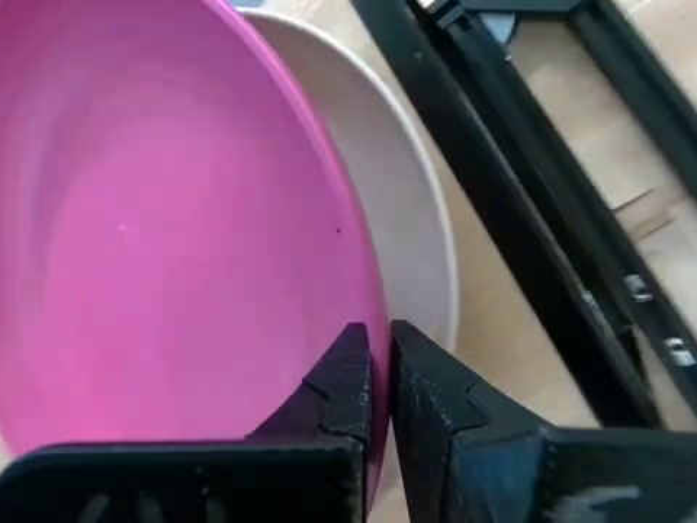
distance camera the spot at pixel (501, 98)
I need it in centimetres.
Approximately 27.8 centimetres.
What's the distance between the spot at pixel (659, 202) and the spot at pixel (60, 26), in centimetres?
Approximately 28.3 centimetres.
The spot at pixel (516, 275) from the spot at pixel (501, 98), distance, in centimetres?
Approximately 19.0 centimetres.
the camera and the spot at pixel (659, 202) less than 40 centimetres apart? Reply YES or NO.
YES.
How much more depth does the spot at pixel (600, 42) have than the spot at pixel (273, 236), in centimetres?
Approximately 13.2 centimetres.
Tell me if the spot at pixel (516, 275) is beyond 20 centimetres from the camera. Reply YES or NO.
NO.
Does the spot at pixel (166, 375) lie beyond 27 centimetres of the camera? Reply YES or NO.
NO.
